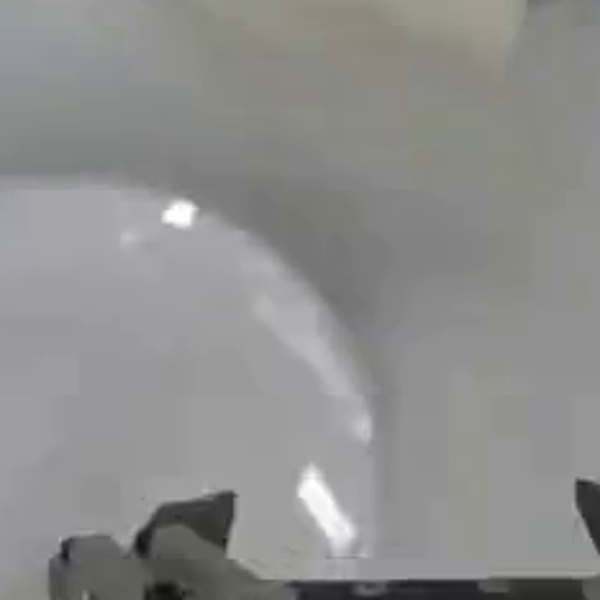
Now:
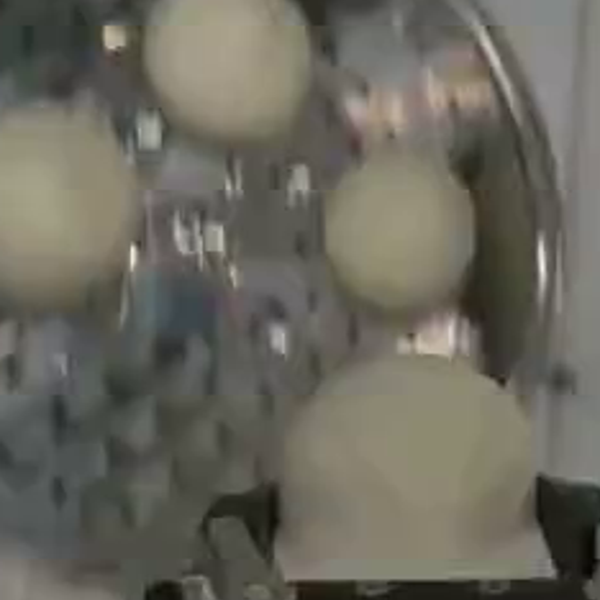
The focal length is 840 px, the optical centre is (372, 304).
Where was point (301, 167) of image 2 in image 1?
out of view
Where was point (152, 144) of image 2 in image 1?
out of view
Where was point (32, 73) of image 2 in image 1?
out of view
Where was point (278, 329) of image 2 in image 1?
out of view
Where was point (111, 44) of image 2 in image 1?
out of view
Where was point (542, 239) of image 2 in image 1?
out of view
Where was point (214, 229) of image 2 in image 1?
out of view
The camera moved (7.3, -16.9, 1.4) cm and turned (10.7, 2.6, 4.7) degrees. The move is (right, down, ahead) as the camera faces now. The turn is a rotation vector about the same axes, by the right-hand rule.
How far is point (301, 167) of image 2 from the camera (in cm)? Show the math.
Same point in image 1: out of view, so can't triangulate
Depth by eye ≈ 39.4 cm
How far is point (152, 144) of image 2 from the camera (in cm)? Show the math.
Same point in image 1: out of view, so can't triangulate
Depth by eye ≈ 36.5 cm
